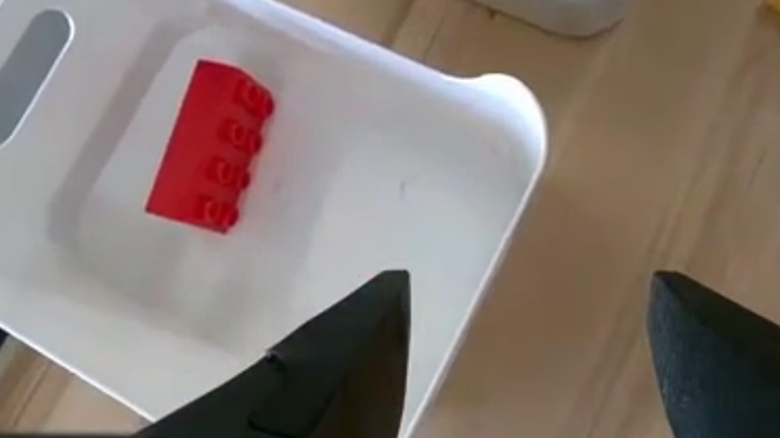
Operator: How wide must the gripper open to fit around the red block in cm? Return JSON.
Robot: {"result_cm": 3.3}
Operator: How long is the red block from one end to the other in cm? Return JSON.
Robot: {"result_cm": 6.3}
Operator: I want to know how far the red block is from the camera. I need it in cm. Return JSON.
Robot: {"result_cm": 26.3}
